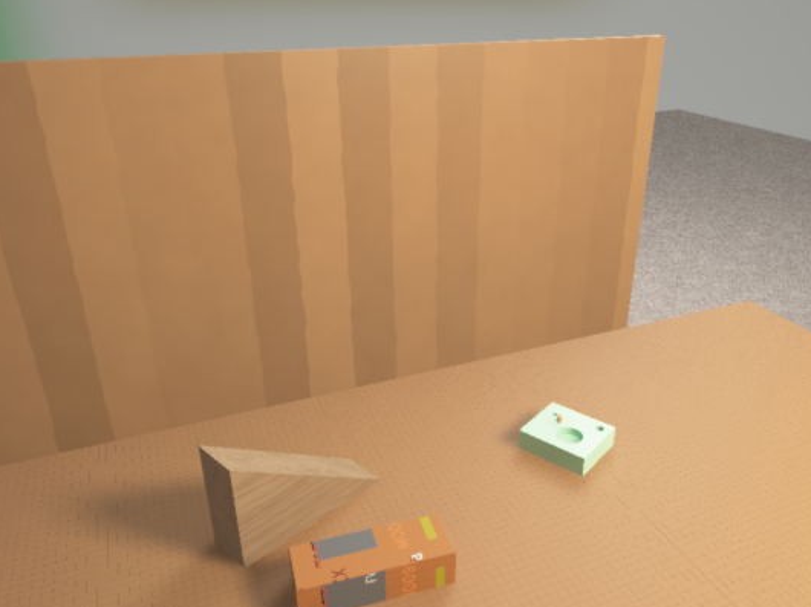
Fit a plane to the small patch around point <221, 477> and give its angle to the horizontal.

90°

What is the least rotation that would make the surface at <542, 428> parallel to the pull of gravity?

89°

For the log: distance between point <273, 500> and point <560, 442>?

13 in

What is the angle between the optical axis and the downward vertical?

65°

